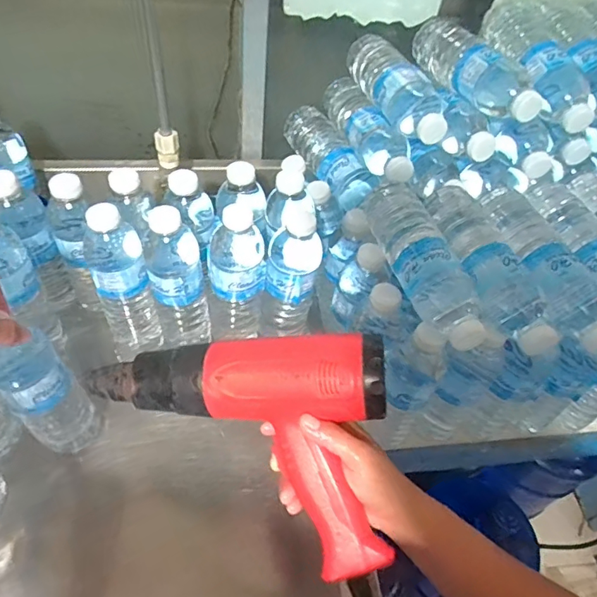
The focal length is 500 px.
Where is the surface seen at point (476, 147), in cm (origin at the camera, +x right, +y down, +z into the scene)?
(19.7, -16.8, 55.3)

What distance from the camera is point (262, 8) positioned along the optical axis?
61.4cm

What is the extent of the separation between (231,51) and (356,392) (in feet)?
1.727

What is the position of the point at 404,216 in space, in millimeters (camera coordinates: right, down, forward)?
(114, -88, 536)

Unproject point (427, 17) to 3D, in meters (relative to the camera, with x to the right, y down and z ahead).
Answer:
(0.169, -0.369, 0.656)

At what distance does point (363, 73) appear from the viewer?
0.650 meters

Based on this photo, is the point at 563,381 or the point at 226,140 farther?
the point at 226,140

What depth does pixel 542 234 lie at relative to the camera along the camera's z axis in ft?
1.695

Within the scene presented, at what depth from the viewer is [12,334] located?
1.318 ft

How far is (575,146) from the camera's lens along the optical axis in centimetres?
59.1

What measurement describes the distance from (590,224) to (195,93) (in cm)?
54.2

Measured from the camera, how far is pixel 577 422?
2.139 feet

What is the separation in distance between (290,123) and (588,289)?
17.16 inches

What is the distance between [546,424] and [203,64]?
0.667 m

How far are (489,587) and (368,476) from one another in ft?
0.403

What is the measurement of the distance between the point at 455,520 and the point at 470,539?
17mm

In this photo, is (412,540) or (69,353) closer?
(412,540)

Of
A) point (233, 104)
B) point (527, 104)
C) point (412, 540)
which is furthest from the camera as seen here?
point (233, 104)

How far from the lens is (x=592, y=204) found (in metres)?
0.596

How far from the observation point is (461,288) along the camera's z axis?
0.471 metres

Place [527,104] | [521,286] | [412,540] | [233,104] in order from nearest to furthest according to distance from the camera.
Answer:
1. [412,540]
2. [521,286]
3. [527,104]
4. [233,104]

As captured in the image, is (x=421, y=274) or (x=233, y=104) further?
(x=233, y=104)

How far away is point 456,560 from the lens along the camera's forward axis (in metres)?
0.390
